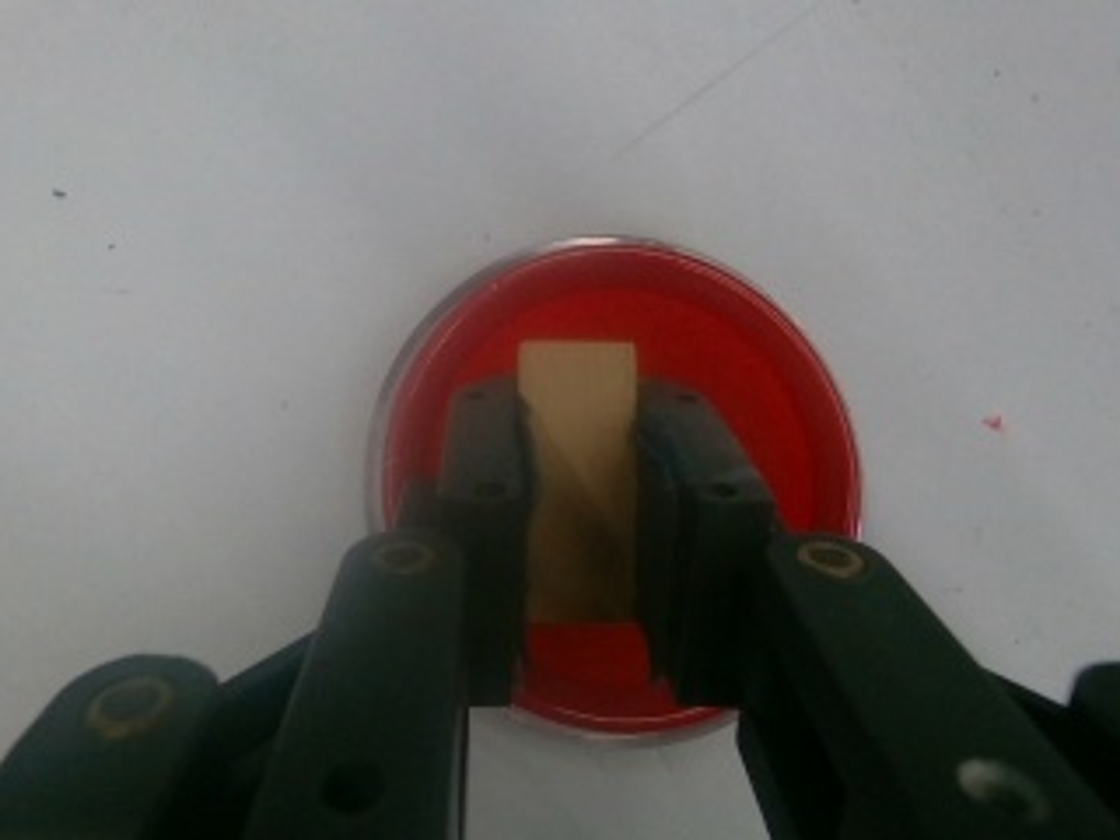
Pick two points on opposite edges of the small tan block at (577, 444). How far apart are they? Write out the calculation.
True size ≈ 3.7 cm
Opposite edges: (577, 341), (577, 628)
Apparent size = 628 - 341 = 287 px
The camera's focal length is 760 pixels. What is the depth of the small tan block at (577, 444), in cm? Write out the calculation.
Depth = focal length × true size / apparent size = 760 × 3.7 / 287 = 9.8 cm
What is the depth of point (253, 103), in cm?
13.2
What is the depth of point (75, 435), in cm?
12.1
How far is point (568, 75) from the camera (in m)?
0.14
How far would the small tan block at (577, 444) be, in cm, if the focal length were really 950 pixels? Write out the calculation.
Depth = focal length × true size / apparent size = 950 × 3.7 / 287 = 12.2 cm
